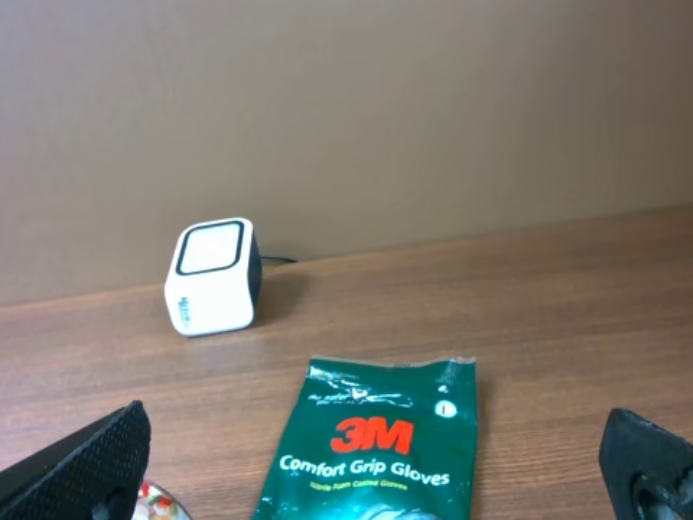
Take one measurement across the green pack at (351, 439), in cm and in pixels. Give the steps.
Actual size ~ 13.3 cm
Edges: (282, 439), (475, 439)
Size in pixels = 475 - 282 = 193 px
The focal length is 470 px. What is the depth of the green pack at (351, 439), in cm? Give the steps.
Depth = focal length * actual size / size in pixels = 470 * 13.3 / 193 = 32.4 cm
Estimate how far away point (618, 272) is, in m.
0.495
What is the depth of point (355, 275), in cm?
58.2
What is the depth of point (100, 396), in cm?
43.2
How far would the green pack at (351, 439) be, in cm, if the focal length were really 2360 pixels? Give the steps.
Depth = focal length * actual size / size in pixels = 2360 * 13.3 / 193 = 162.6 cm
